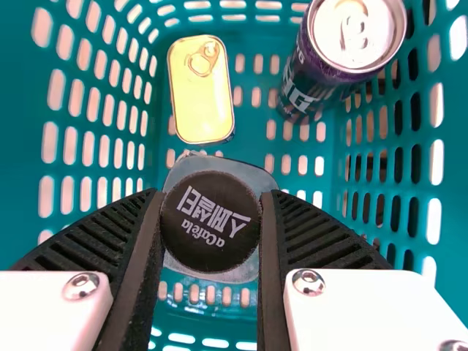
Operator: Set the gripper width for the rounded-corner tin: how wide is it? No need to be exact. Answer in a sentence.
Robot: It measures about 6cm.
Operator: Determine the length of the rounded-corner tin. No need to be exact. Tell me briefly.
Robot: Around 10cm, longest side.
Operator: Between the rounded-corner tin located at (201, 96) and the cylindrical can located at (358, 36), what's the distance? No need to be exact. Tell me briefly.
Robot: Looks like 15cm.
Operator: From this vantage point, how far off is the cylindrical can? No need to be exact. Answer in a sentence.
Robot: That's 16cm.
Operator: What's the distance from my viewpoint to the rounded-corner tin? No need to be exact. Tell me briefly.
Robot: Looks like 27cm.
